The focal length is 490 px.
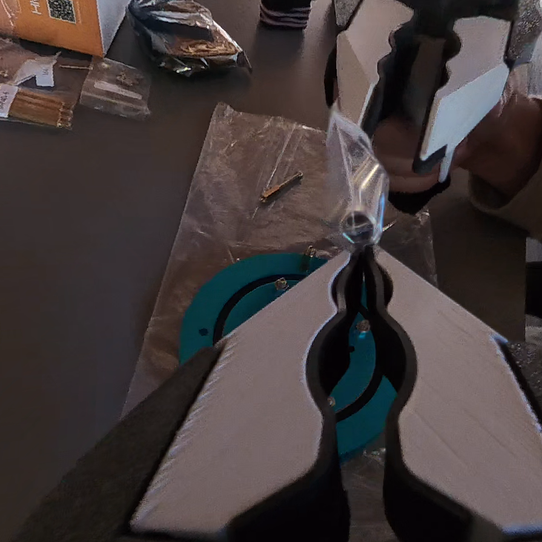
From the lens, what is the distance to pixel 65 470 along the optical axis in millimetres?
230

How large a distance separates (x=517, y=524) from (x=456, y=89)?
0.500 ft

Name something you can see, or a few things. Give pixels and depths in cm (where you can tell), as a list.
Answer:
- small clear plastic bag [355,174]
- brass standoff [280,188]: 35.4 cm
- teal disc [226,306]: 26.3 cm
- clear plastic sheet [239,168]

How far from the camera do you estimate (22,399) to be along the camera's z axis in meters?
0.247

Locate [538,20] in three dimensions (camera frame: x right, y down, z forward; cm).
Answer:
(12.3, -11.3, 20.6)

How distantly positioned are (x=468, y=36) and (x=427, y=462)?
0.190 metres

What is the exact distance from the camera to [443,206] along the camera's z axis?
0.379 metres

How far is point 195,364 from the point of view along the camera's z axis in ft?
0.307

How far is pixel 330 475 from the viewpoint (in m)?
0.070

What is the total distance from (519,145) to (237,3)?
323 mm

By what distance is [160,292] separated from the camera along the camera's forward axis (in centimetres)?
29.1

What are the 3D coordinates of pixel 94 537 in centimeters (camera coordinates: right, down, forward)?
(-2.1, 3.4, 6.6)

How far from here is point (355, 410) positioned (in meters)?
0.235

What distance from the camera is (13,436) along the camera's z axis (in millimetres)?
237
